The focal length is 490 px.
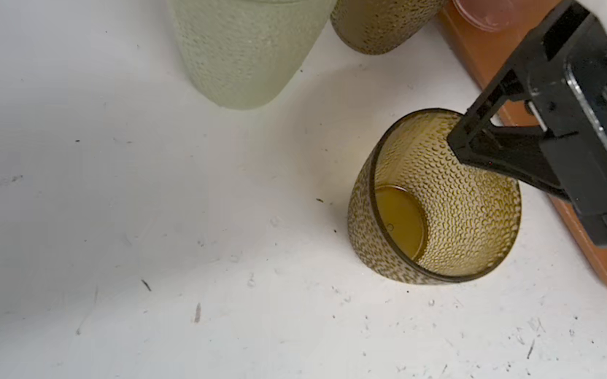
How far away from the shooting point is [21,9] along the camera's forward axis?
0.278 m

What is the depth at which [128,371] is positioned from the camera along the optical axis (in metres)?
0.245

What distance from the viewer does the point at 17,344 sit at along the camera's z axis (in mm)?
240

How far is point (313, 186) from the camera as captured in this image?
0.283 metres

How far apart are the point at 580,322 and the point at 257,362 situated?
0.197m

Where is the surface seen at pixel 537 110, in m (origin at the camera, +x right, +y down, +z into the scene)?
(0.068, -0.021, 0.133)

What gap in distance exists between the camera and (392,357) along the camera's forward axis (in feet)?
0.874

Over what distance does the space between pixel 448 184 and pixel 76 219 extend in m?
0.187

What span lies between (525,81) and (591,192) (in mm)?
36

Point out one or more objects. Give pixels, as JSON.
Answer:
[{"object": "short amber glass", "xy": [432, 200]}]

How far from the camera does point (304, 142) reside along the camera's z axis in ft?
0.947

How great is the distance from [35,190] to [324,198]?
0.142 metres

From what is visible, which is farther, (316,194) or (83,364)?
(316,194)

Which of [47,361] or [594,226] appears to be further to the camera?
[47,361]

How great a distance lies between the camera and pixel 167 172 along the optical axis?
0.270 m

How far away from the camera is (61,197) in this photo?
0.258m

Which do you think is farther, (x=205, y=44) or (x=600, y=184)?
(x=205, y=44)

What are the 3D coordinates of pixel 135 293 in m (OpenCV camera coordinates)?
(-0.078, 0.046, 0.253)
